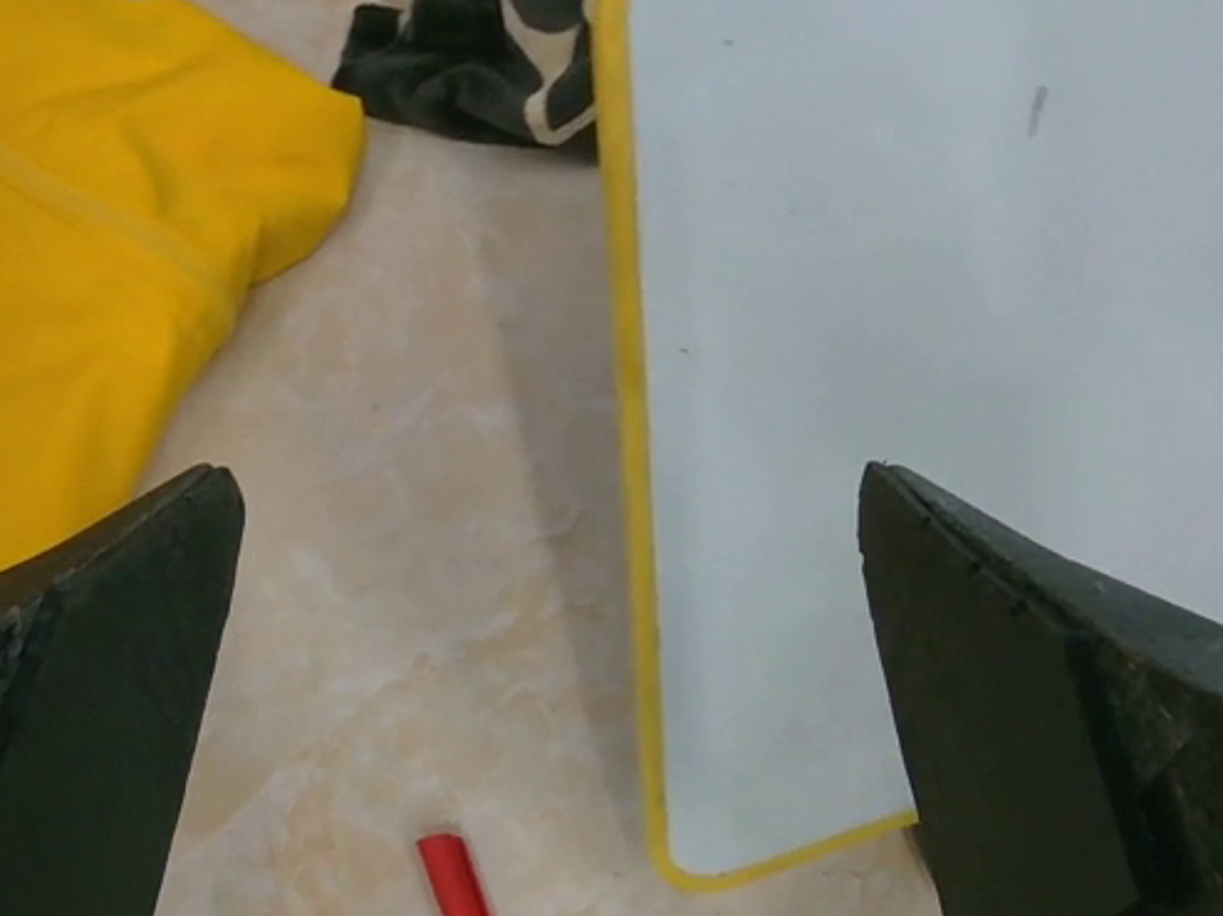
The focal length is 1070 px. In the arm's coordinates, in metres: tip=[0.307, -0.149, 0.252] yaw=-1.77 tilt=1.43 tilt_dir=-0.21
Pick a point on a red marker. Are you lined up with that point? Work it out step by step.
Red marker: pixel (446, 855)
Where the gripper would land, going straight down: (477, 795)
Gap right in the image ≈ -0.008 m
Gap up in the image ≈ -0.019 m
Image right, in the arm's axes = (cos(yaw), sin(yaw)) = (cos(-1.77), sin(-1.77)) = (-0.198, -0.980)
Image up, in the arm's axes = (-sin(yaw), cos(yaw)) = (0.980, -0.198)
Move = gap right × image right + gap up × image up = -0.008 × (-0.198, -0.980) + (-0.019) × (0.980, -0.198) = (-0.017, 0.012) m
Target = tip + move = (0.307, -0.149) + (-0.017, 0.012) = (0.290, -0.137) m
Distance to move = √((-0.017)² + 0.012²) = 0.021 m
Lined up (within 0.02 m)? 0.021 ≥ 0.02, so no
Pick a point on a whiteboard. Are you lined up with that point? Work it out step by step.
Whiteboard: pixel (1095, 107)
Where the gripper would land, going straight down: (477, 795)
Gap right in the image ≈ 0.130 m
Gap up in the image ≈ 0.115 m
Image right, in the arm's axes = (cos(yaw), sin(yaw)) = (cos(-1.77), sin(-1.77)) = (-0.198, -0.980)
Image up, in the arm's axes = (-sin(yaw), cos(yaw)) = (0.980, -0.198)
Move = gap right × image right + gap up × image up = 0.130 × (-0.198, -0.980) + 0.115 × (0.980, -0.198) = (0.087, -0.150) m
Target = tip + move = (0.307, -0.149) + (0.087, -0.150) = (0.394, -0.299) m
Distance to move = √(0.087² + (-0.150)²) = 0.173 m
Lined up (within 0.02 m)? 0.173 ≥ 0.02, so no
